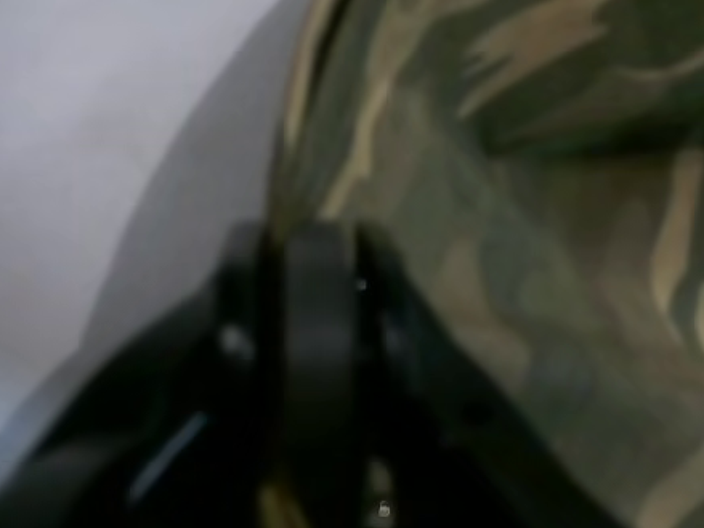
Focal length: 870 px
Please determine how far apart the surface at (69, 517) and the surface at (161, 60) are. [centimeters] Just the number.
11.2

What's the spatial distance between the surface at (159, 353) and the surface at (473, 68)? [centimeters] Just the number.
8.1

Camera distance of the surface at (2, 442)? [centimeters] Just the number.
14.5

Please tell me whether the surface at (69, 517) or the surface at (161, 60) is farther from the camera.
surface at (161, 60)

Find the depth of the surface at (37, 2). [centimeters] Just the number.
16.3

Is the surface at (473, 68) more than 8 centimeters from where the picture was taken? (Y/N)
Y

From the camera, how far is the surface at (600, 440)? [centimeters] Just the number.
13.5

